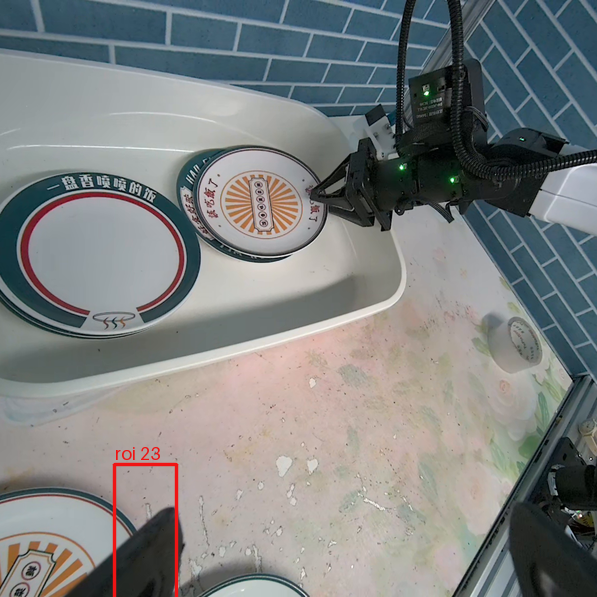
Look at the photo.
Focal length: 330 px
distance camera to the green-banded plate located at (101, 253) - 35.2 cm
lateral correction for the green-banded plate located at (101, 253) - left
